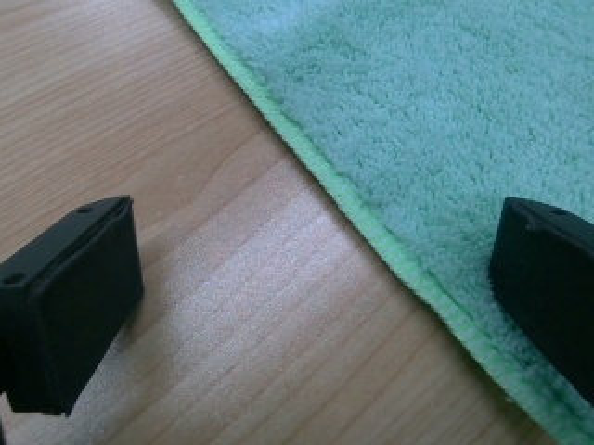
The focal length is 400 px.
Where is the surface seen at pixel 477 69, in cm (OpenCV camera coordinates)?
(5.3, -4.5, 11.8)

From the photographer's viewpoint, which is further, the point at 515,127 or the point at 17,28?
the point at 17,28

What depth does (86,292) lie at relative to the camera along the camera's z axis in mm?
69

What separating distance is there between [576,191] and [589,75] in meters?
0.043

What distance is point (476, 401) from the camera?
91 millimetres

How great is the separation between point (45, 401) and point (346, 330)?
0.062 meters

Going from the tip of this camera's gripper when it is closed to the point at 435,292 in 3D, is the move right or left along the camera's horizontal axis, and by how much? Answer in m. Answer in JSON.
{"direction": "right", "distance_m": 0.026}

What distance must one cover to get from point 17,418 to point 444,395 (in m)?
0.090

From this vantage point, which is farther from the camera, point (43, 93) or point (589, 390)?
point (43, 93)

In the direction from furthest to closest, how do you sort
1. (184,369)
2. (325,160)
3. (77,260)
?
(325,160) → (184,369) → (77,260)

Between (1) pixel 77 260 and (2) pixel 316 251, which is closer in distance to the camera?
(1) pixel 77 260

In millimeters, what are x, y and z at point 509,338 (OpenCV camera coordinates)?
(45, 25, 86)

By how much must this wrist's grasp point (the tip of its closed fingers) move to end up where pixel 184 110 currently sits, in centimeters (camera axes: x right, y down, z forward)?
(-4.1, -4.1, 0.7)

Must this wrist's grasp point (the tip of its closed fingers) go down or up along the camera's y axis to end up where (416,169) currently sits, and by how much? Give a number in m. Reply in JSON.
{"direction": "up", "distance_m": 0.021}

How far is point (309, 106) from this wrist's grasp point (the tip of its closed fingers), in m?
0.043

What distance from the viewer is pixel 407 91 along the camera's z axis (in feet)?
0.371

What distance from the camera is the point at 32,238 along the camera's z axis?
10.3 centimetres

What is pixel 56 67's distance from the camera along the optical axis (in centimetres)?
12.6

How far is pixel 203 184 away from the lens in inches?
4.37

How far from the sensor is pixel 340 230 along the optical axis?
0.107m

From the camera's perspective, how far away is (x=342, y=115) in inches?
4.59

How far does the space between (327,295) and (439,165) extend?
0.142ft

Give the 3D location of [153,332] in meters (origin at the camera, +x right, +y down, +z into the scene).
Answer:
(-0.034, 0.026, 0.094)

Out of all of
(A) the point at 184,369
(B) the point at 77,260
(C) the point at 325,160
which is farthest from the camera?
(C) the point at 325,160

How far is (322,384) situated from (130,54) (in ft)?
0.380

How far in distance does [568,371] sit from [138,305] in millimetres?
91

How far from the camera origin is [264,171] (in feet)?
0.372
